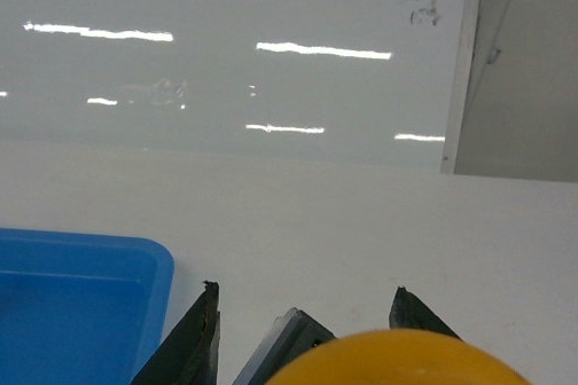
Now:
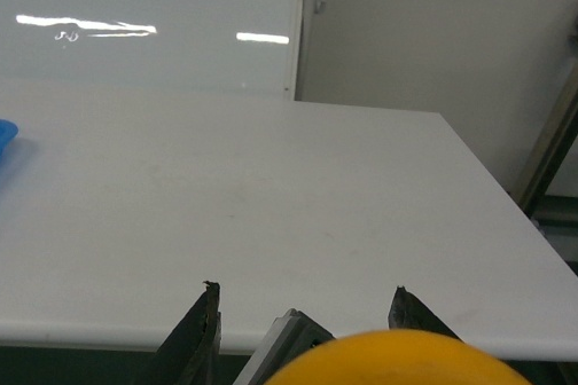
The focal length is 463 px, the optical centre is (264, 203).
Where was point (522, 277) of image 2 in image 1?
out of view
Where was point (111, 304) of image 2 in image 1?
out of view
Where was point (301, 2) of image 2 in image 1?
[471, 50]
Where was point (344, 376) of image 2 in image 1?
on the gripper
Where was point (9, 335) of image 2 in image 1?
out of view
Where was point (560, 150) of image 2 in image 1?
out of view
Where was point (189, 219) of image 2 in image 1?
hidden
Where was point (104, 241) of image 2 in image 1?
out of view
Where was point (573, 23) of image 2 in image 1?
out of view
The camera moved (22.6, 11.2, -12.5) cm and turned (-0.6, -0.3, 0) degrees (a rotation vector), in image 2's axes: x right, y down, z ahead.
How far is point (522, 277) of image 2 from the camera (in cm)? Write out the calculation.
Match in image 1: out of view, so can't triangulate
Depth by eye ≈ 47.7 cm
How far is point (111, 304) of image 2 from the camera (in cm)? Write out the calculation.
Match in image 1: out of view, so can't triangulate
Depth by eye ≈ 38.5 cm
